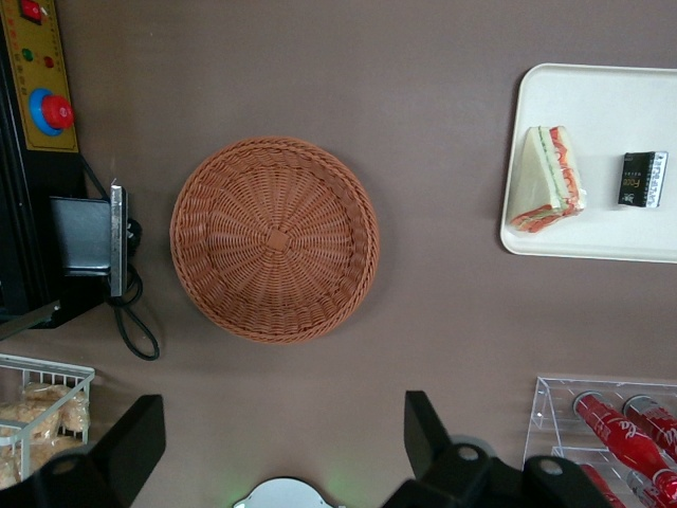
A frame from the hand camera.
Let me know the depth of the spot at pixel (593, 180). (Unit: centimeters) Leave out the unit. 59.2
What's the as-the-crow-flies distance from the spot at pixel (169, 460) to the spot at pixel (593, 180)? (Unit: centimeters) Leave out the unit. 83.1
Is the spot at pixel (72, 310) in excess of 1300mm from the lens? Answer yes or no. No
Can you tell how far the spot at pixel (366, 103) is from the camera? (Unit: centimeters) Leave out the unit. 57.9
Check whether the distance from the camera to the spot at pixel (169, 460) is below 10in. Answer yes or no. No
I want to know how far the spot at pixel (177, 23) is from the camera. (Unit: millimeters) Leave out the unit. 564
